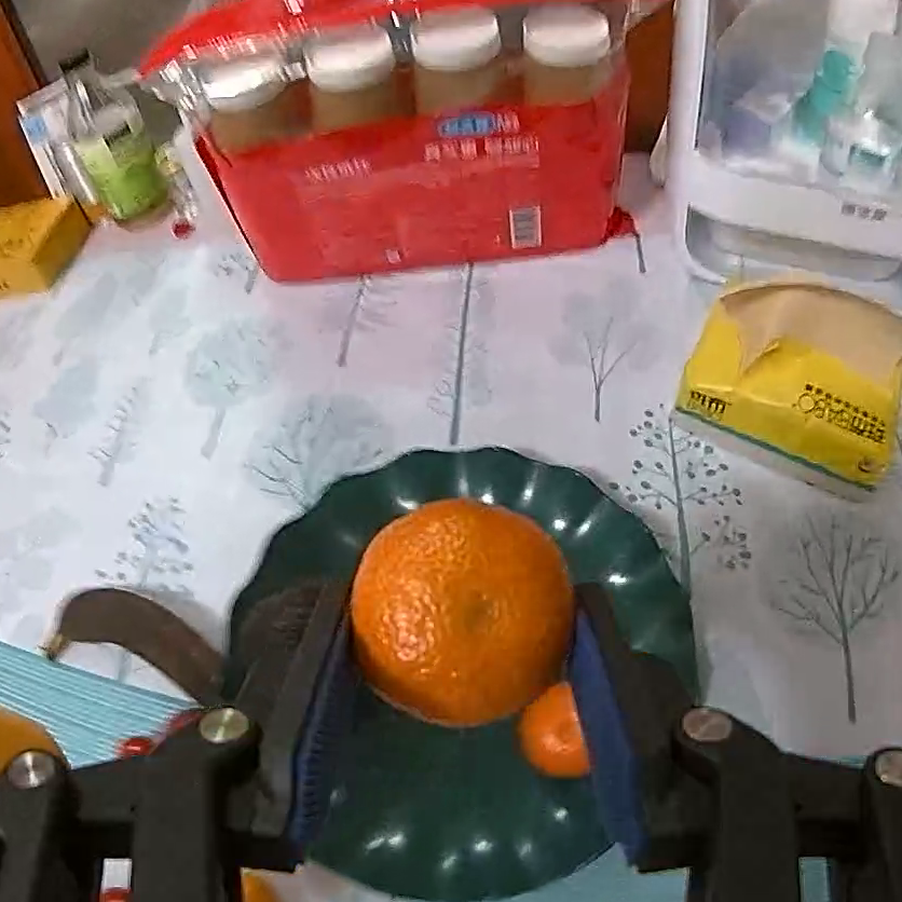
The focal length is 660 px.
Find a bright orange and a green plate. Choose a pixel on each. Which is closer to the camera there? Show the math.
Bright orange: pixel (462, 605), depth ~ 10.6 cm
Green plate: pixel (462, 850), depth ~ 26.5 cm
Depths: 10.6 < 26.5
Closer to the camera: bright orange
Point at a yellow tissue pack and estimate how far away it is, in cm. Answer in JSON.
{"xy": [792, 397], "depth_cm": 33.3}
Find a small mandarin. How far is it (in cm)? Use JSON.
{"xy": [558, 727], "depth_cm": 27.0}
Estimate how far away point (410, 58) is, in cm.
35.7
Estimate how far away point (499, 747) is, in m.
0.296
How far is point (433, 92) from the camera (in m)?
0.367
